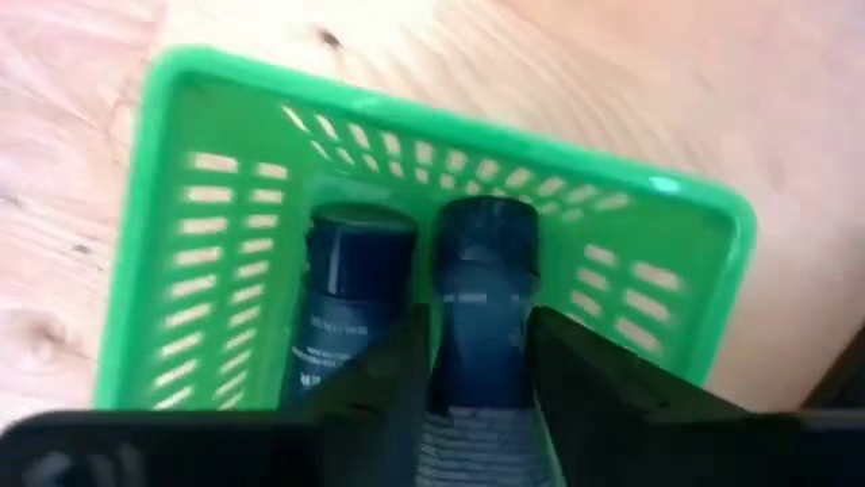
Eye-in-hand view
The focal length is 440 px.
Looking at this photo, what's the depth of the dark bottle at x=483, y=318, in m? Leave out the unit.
0.091

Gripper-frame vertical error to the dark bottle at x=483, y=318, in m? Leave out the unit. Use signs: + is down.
-0.011

